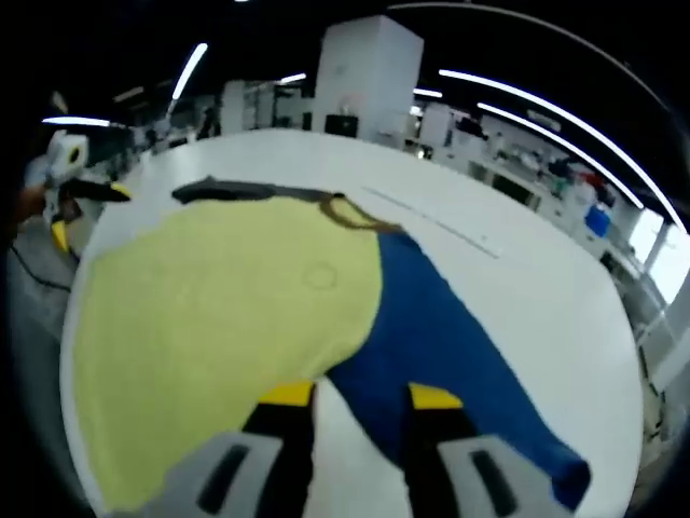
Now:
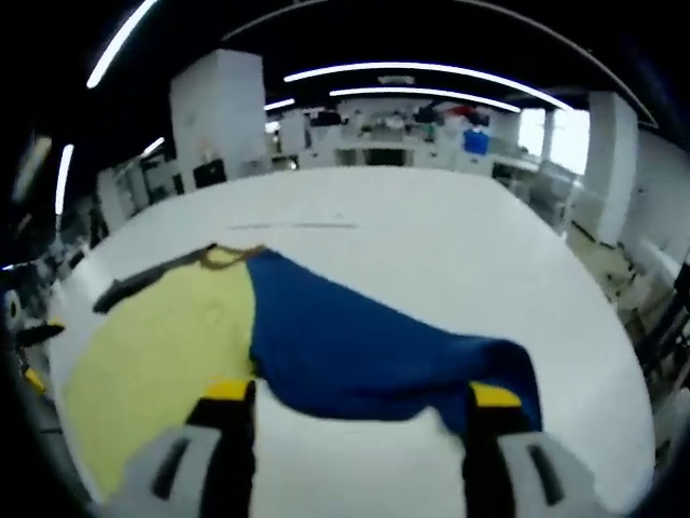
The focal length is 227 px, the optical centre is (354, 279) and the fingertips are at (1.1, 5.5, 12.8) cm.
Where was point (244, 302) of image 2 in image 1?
[366, 282]
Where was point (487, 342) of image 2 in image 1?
[574, 460]
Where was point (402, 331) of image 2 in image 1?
[509, 399]
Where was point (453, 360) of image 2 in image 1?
[540, 461]
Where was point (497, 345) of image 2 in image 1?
[579, 466]
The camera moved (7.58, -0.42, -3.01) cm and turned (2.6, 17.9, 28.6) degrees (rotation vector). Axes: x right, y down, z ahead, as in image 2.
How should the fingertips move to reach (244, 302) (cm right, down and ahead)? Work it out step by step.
Same point in image 1: (366, 282)
Lens distortion: too large to triangulate
Depth ≈ 23.5 cm
Right of the camera ≈ -12.6 cm
Down from the camera ≈ 2.6 cm
Offset = (right, down, depth) − fingertips = (-12.6, 2.6, 23.5) − (1.1, 5.5, 12.8) = (-13.7, -2.9, 10.7) cm
Between the fingers? no
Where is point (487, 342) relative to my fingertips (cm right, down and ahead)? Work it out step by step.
Same point in image 1: (574, 460)
Lens distortion: too large to triangulate
Depth ≈ 14.8 cm
Right of the camera ≈ 10.2 cm
Down from the camera ≈ 4.9 cm
Offset = (right, down, depth) − fingertips = (10.2, 4.9, 14.8) − (1.1, 5.5, 12.8) = (9.1, -0.6, 2.0) cm
Between the fingers? no
